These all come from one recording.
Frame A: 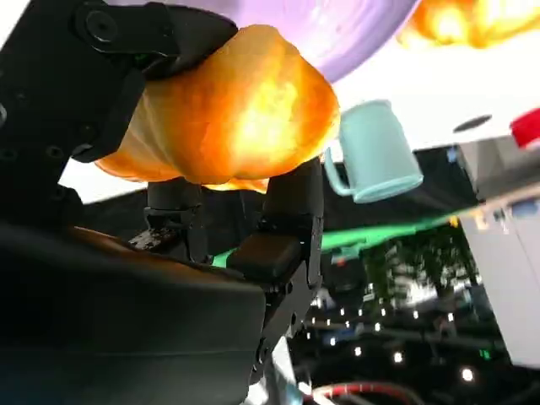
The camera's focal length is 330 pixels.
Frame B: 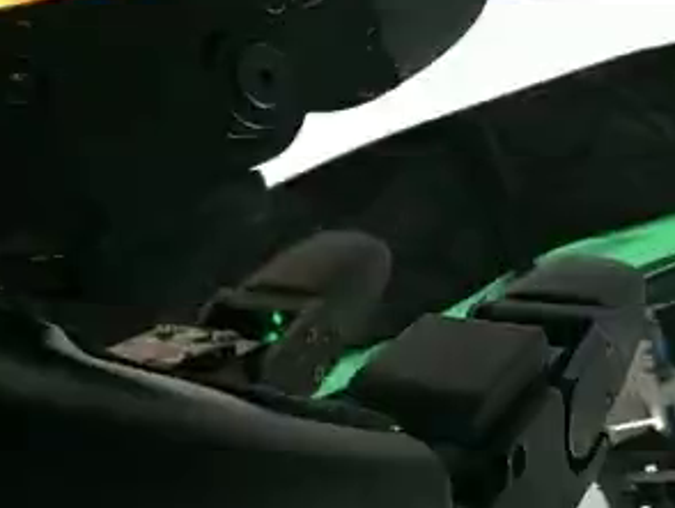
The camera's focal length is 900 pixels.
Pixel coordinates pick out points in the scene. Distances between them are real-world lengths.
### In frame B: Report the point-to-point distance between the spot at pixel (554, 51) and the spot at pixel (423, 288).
1.2 feet

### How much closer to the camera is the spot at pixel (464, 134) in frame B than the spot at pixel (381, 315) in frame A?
10.5 feet

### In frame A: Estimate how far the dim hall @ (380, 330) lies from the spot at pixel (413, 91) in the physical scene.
13.9 feet

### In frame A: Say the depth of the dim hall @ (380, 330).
13.4 feet

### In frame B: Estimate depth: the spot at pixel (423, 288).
2.9 feet

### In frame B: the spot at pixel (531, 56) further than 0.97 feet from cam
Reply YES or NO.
YES

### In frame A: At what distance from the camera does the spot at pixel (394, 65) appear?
1.0 feet

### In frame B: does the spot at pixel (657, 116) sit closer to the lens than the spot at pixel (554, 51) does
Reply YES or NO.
NO

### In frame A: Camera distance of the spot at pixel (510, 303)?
7.8 feet

